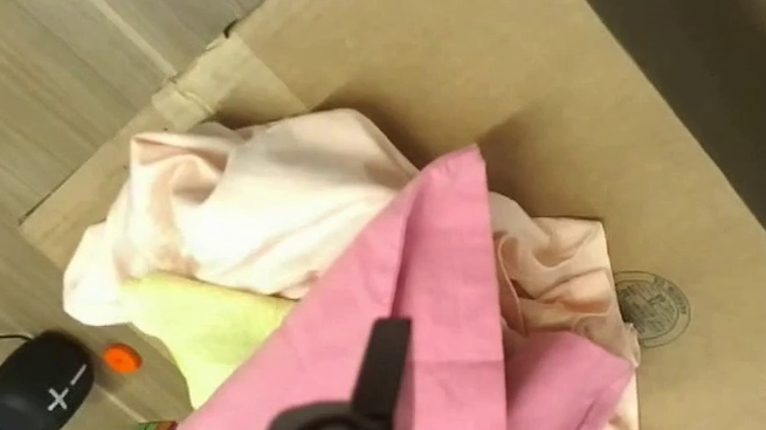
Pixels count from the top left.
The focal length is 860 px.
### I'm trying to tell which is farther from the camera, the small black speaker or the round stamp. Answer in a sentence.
The small black speaker is deeper.

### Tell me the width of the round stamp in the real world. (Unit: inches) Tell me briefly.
Around 1.3 inches across.

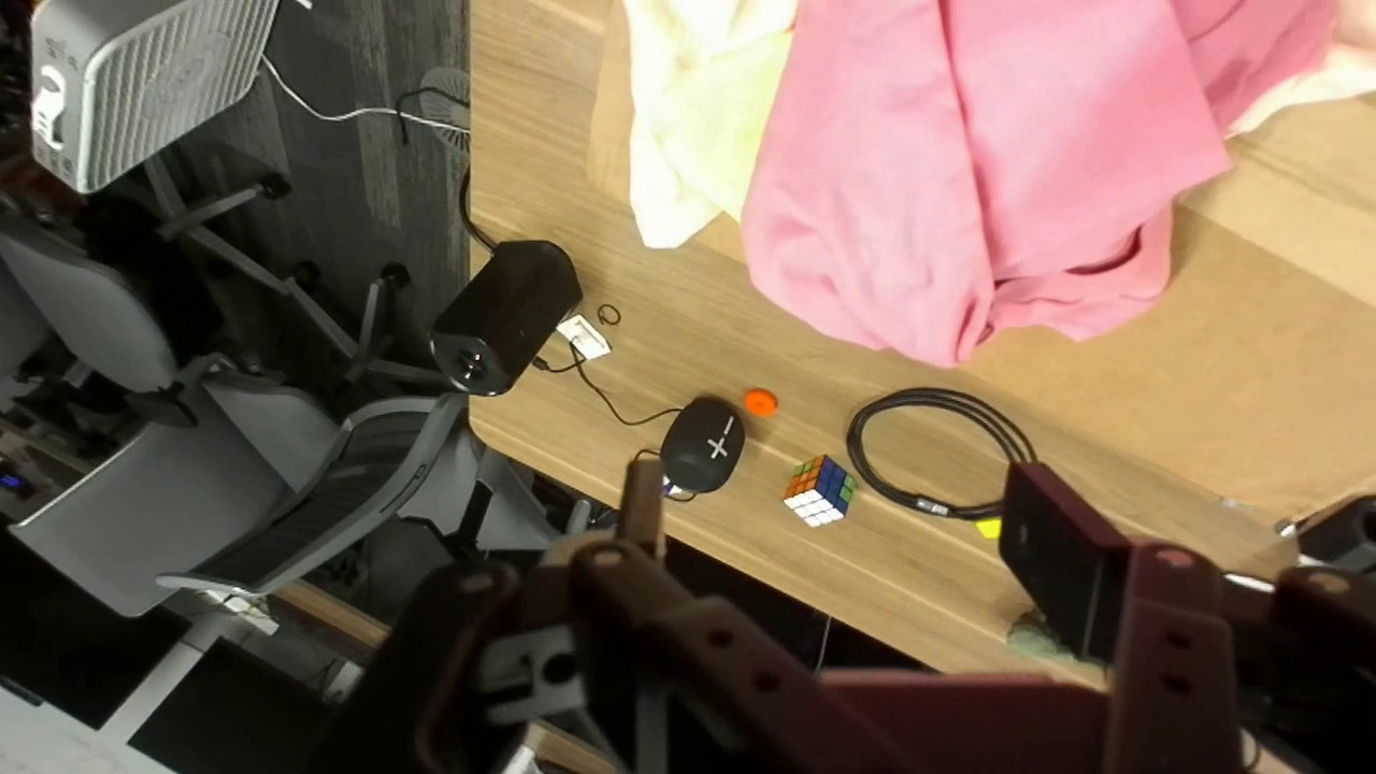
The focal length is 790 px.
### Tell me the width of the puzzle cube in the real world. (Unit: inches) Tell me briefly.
Around 3.2 inches across.

